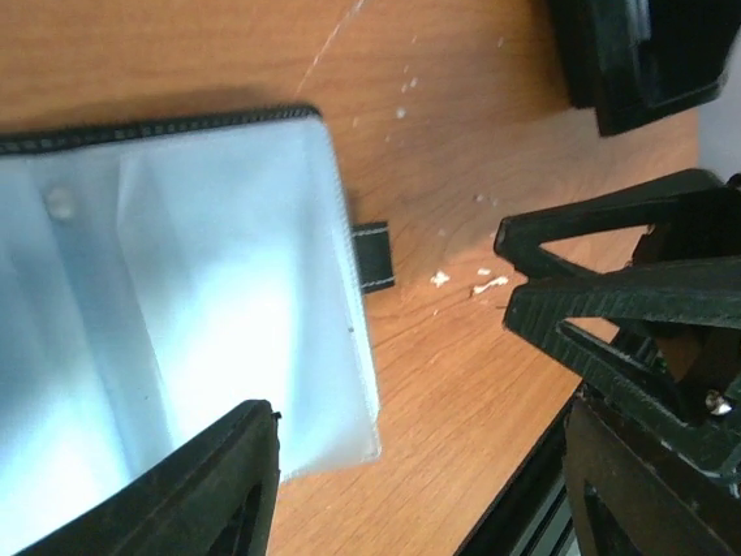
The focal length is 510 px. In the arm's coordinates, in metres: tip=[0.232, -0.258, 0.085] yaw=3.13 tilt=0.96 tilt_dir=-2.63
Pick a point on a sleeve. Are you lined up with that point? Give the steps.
Sleeve: pixel (169, 323)
Going straight down, the gripper lands at: (245, 378)
Error right in the image: about -0.018 m
Error up in the image: about 0.016 m
Image right, in the arm's axes = (cos(yaw), sin(yaw)) = (cos(3.13), sin(3.13)) = (-1.000, 0.012)
Image up, in the arm's axes = (-sin(yaw), cos(yaw)) = (-0.012, -1.000)
Move = error right * image right + error up * image up = -0.018 * (-1.000, 0.012) + 0.016 * (-0.012, -1.000) = (0.018, -0.016) m
New position = tip + move = (0.232, -0.258) + (0.018, -0.016) = (0.250, -0.274) m
Length of the move = sqrt(0.018^2 + (-0.016)^2) = 0.024 m
Lined up (within 0.02 m)? 0.024 >= 0.02, so no
